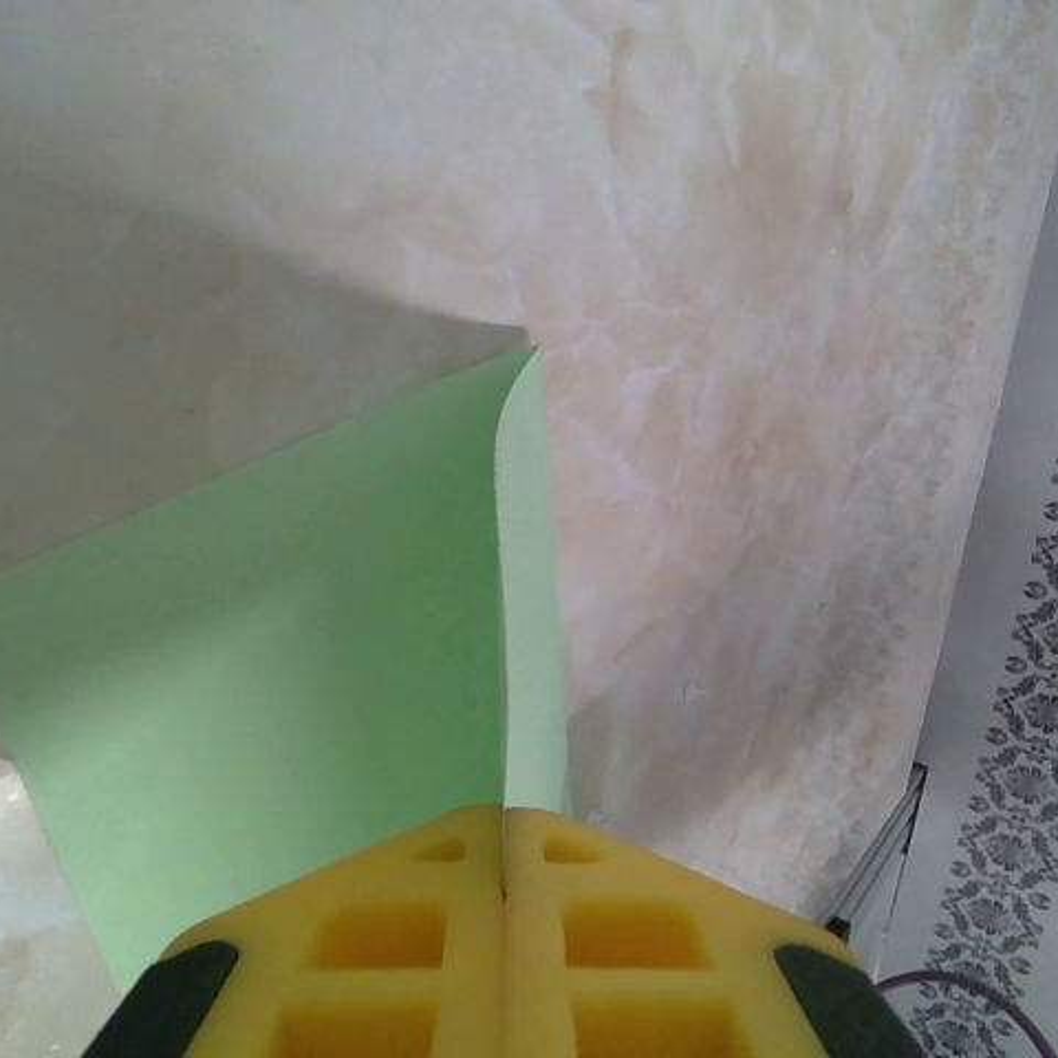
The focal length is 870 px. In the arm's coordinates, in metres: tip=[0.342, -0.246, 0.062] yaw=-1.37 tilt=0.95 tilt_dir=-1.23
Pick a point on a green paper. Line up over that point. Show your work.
Green paper: at (294, 662)
Where the gripper would land: (240, 721)
Gap right in the picture ≈ 0.009 m
Gap up in the picture ≈ 0.005 m
Picture right, in the arm's axes = (cos(yaw), sin(yaw)) = (cos(-1.37), sin(-1.37)) = (0.199, -0.980)
Picture up, in the arm's axes = (-sin(yaw), cos(yaw)) = (0.980, 0.199)
Move = gap right × picture right + gap up × picture up = 0.009 × (0.199, -0.980) + 0.005 × (0.980, 0.199) = (0.007, -0.008) m
Target = tip + move = (0.342, -0.246) + (0.007, -0.008) = (0.349, -0.254) m
Length of the move = √(0.007² + (-0.008)²) = 0.011 m
Lined up before moving (within 0.02 m)? 0.011 < 0.02, so yes
